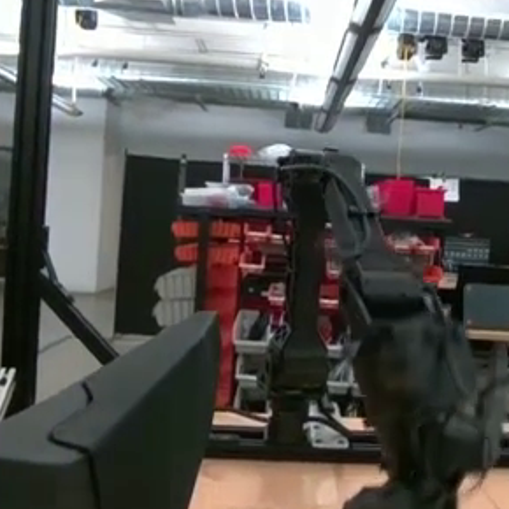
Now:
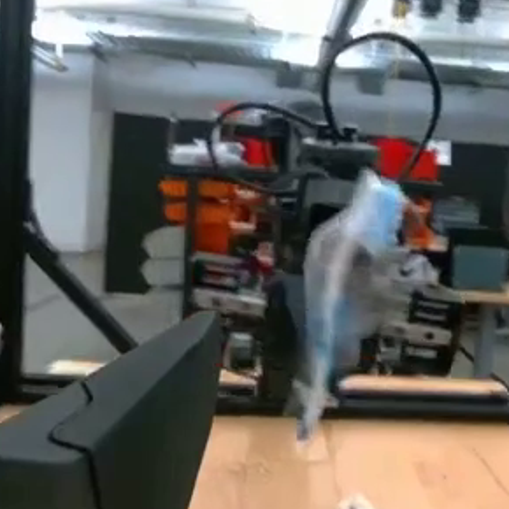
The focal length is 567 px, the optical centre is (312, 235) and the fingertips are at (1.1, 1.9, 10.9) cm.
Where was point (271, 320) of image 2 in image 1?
[278, 357]
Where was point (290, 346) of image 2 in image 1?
[299, 385]
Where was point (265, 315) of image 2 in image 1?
[273, 352]
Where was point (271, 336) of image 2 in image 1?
[280, 375]
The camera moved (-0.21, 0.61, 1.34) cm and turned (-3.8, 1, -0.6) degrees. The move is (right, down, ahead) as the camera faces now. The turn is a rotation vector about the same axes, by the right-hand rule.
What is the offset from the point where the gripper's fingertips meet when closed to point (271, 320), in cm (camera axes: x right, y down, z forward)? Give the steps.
In image 1: (278, 357)
Lens distortion: small
Corrected for the turn = (278, 357) rotated by (3.8, -1, 0.6) degrees = (267, 318)
Parallax in x = 267 - 271 = -4 px, too small to triangulate
Depth: about 36.2 cm
Right of the camera = (x - centre x) * depth / focal length = (271 - 312) * 36.2 / 567 = -2.6 cm
Down from the camera = (y - centre y) * depth / focal length = (320 - 235) * 36.2 / 567 = 5.4 cm
From the fingertips = (right, down, depth) - fingertips = (-2.6, 5.4, 36.2) - (1.1, 1.9, 10.9) = (-3.7, 3.5, 25.3) cm
Would the fingertips close on that exact spot? no
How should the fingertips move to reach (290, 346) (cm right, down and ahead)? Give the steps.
In image 1: (299, 385)
Lens distortion: small
Corrected for the turn = (299, 385) rotated by (3.8, -1, 0.6) degrees = (288, 345)
Parallax in x = 288 - 290 = -2 px, too small to triangulate
Depth: about 36.2 cm
Right of the camera = (x - centre x) * depth / focal length = (290 - 312) * 36.2 / 567 = -1.4 cm
Down from the camera = (y - centre y) * depth / focal length = (346 - 235) * 36.2 / 567 = 7.1 cm
From the fingertips = (right, down, depth) - fingertips = (-1.4, 7.1, 36.2) - (1.1, 1.9, 10.9) = (-2.5, 5.2, 25.3) cm
Would the fingertips close on that exact spot? no
